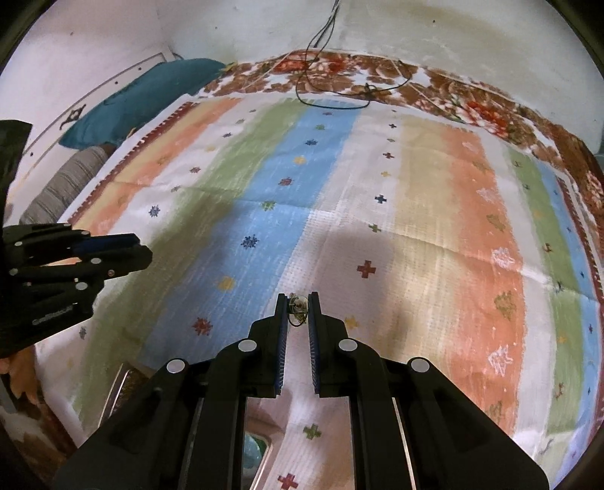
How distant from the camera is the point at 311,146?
0.385 metres

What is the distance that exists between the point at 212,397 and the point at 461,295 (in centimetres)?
25.6

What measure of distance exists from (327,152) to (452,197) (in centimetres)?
21.8

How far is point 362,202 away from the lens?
296 millimetres

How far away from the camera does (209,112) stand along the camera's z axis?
1.798ft

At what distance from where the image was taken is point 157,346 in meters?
0.203

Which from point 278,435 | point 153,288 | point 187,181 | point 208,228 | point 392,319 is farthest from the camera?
point 187,181

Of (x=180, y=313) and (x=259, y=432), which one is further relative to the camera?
(x=180, y=313)

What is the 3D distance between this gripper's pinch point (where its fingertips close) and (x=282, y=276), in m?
0.119

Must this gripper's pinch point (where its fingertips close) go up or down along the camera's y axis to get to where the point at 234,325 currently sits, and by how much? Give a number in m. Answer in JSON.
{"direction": "down", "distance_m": 0.044}

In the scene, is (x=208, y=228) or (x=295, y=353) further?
(x=208, y=228)

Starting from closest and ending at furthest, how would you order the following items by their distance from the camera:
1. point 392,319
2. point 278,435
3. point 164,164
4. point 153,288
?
point 278,435 < point 392,319 < point 153,288 < point 164,164

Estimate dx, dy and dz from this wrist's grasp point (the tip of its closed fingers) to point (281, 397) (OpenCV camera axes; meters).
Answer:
(-0.019, 0.098, 0.047)

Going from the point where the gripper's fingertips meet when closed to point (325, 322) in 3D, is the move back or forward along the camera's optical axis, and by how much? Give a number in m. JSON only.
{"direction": "back", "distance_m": 0.036}

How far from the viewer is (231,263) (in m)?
0.262

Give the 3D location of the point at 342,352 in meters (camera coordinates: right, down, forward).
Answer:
(0.014, 0.037, 0.074)

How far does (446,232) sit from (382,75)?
0.617 m

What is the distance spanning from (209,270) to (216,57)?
1.050m

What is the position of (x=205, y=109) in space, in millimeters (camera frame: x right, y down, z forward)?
(-284, -407, 563)

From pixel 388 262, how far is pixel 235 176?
0.265m

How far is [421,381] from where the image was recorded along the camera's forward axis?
0.184 feet

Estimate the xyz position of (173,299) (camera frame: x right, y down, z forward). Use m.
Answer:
(-0.149, 0.061, 0.237)

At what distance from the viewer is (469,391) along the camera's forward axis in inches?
5.91

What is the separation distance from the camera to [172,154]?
432 millimetres

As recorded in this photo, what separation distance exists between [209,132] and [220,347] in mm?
464

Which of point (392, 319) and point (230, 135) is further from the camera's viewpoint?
point (230, 135)

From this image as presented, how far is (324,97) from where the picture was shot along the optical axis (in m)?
0.525
